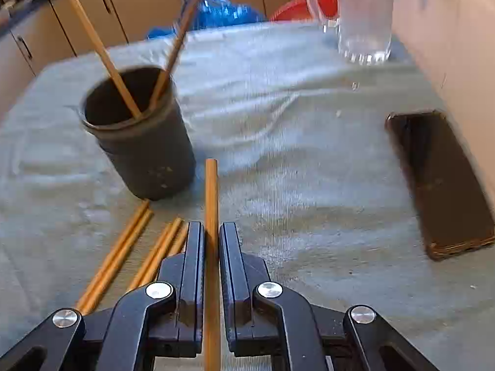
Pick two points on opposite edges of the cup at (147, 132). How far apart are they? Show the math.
Real size ≈ 7.0 cm
Endpoints: (106, 155), (181, 114)
Size in the image = √((181 − 106)² + (155 − 114)²) = 85 px
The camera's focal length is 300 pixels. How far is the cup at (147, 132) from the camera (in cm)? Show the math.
Depth = focal length × real size ÷ size in the image = 300 × 7.0 ÷ 85 = 24.7 cm
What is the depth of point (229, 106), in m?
0.353
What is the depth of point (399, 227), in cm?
20.5
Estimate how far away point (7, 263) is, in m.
0.260
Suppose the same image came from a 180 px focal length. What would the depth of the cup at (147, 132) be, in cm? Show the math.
Depth = focal length × real size ÷ size in the image = 180 × 7.0 ÷ 85 = 14.8 cm
